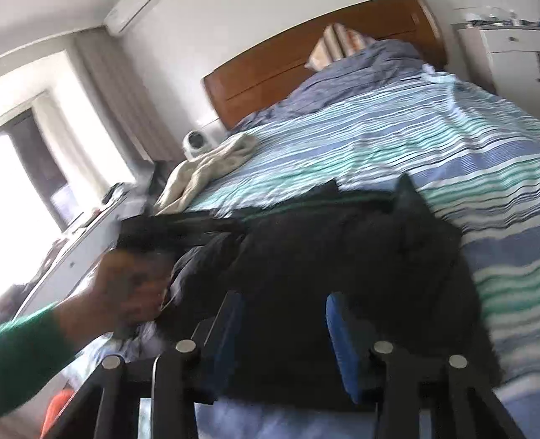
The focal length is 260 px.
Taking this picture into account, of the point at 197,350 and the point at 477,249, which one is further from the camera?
the point at 477,249

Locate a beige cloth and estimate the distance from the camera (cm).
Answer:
[204, 169], 94.6 cm

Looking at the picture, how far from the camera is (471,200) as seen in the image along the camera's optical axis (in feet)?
0.909

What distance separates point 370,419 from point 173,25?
2564 millimetres

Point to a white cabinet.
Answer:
(514, 56)

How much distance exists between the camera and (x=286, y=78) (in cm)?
159.8

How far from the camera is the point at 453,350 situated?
0.124 metres

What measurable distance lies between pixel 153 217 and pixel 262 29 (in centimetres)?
189.2

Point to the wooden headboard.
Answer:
(288, 64)

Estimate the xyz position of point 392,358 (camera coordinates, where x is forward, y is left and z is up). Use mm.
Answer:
(66, -38, -44)

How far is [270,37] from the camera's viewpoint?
1.492m

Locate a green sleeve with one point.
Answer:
(8, 365)

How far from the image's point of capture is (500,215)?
0.753 feet

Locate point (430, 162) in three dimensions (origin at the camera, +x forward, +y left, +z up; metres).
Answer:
(0.401, -0.292, 0.107)

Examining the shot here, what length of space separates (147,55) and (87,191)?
59.10 inches

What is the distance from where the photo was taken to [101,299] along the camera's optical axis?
0.741ft

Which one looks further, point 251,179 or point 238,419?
point 251,179

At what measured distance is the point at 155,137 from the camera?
87.70 inches

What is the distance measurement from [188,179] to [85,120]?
6.348 ft

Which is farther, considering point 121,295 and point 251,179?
point 251,179

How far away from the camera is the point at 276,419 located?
0.175 metres
